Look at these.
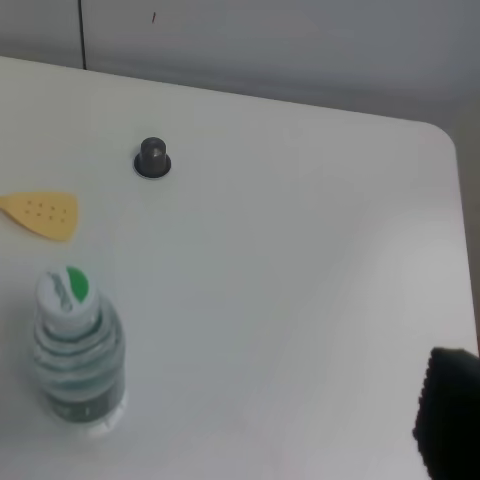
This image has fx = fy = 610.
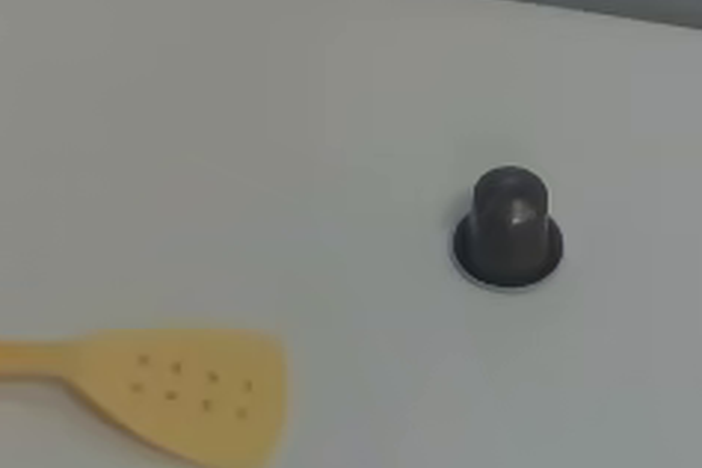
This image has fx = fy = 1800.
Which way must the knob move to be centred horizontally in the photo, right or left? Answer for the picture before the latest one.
right
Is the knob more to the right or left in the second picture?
right
